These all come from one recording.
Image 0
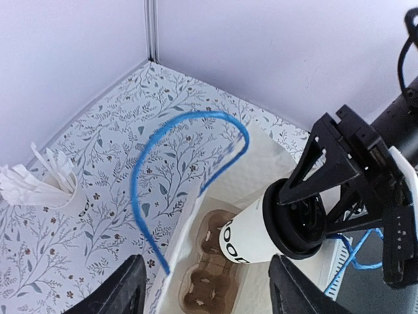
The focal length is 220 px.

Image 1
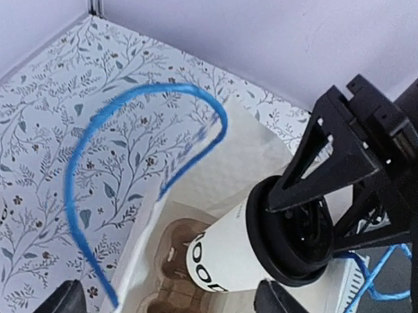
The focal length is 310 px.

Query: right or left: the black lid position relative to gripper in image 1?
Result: Right
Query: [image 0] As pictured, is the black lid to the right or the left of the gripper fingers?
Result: Right
